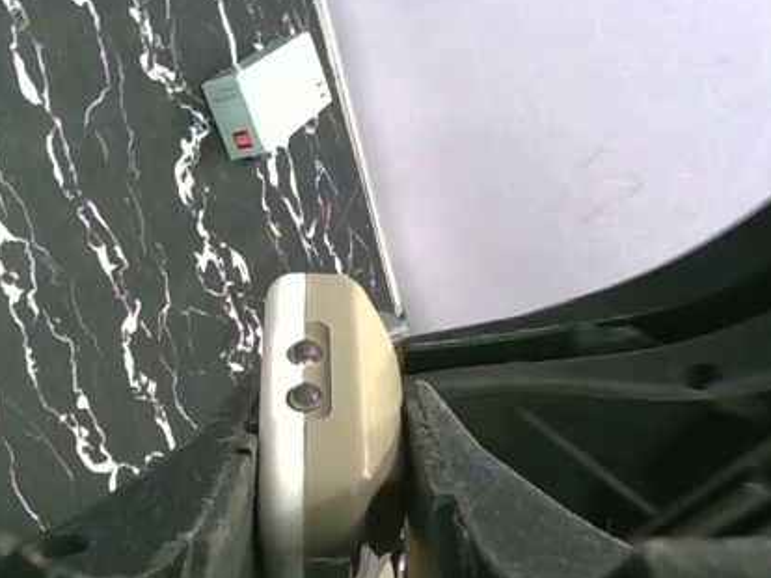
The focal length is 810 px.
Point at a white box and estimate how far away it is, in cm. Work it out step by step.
Position in the image: (269, 92)
Endpoints: (252, 57), (289, 138)
Span in pixels = √((289 − 252)² + (138 − 57)²) = 89 px
Physical span ≈ 6.0 cm
Distance = focal length × physical span ÷ span in pixels = 810 × 6.0 ÷ 89 = 54.6 cm
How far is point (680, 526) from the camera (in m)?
0.207
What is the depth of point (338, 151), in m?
0.704
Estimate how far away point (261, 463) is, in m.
0.108
